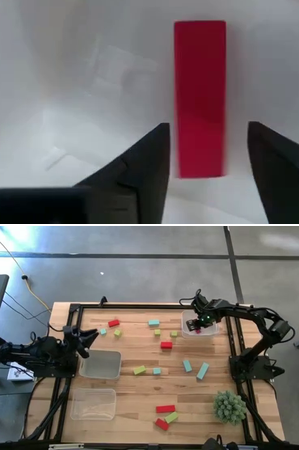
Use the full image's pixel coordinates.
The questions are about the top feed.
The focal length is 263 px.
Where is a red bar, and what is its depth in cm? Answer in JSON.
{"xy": [199, 95], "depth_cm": 12.8}
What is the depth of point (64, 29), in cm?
15.0
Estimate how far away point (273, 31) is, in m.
0.14
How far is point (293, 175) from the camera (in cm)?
6.8
